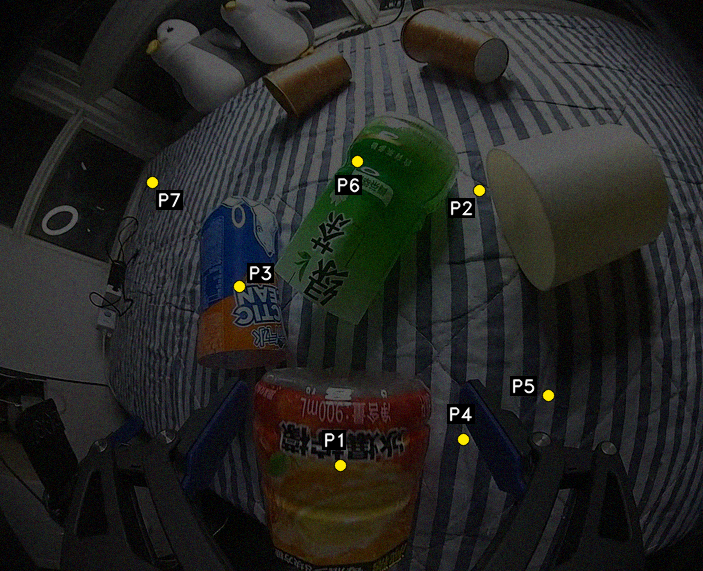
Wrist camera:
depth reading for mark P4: 5.3 inches
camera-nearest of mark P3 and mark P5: mark P5
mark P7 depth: 20.4 inches
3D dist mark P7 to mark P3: 25.8 inches
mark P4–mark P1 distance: 3.3 inches
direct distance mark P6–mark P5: 6.6 inches
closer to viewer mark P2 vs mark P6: mark P6
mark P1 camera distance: 3.5 inches
